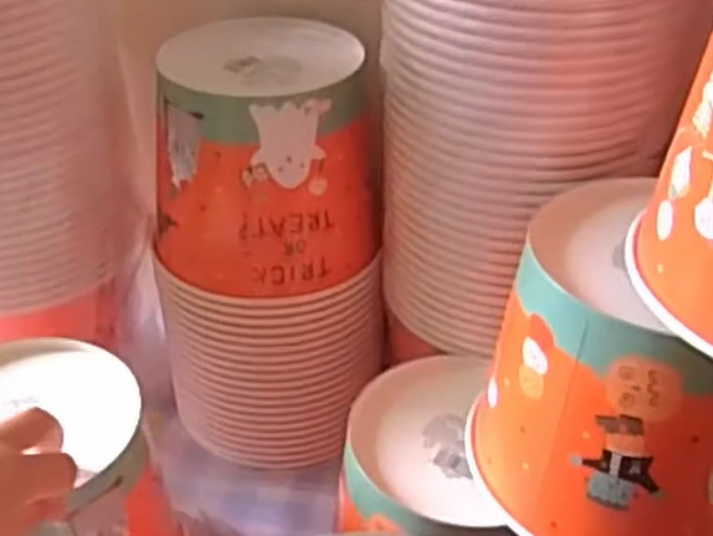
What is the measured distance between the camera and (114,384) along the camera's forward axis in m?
0.508

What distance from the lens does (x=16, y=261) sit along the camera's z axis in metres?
0.567

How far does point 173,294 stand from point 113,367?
12.8 cm

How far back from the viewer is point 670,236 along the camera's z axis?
0.371 meters

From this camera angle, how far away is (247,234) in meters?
0.561

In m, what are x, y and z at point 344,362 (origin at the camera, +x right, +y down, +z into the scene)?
(-0.008, 0.067, 0.647)

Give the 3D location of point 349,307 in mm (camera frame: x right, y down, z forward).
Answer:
(-5, 28, 645)

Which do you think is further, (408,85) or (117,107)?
(117,107)

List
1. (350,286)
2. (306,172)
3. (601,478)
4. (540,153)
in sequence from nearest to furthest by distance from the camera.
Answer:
(601,478) → (540,153) → (306,172) → (350,286)

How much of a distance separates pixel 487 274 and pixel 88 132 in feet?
0.822

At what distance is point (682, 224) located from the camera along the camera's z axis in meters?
0.362

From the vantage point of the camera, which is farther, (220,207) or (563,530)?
(220,207)

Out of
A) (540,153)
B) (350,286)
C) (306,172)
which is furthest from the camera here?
(350,286)

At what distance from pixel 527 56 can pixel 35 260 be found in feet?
1.071

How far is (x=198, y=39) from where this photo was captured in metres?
0.576

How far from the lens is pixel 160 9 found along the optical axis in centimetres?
67.0

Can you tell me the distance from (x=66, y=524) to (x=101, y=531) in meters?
0.025

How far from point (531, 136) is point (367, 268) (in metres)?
0.196

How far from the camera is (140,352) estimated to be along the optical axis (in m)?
0.689

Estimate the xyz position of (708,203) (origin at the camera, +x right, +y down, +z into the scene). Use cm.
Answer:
(13.3, -2.4, 34.6)

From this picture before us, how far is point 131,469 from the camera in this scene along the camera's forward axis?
0.477 metres

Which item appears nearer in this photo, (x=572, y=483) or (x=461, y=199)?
(x=572, y=483)

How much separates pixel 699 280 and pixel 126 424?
0.296 meters
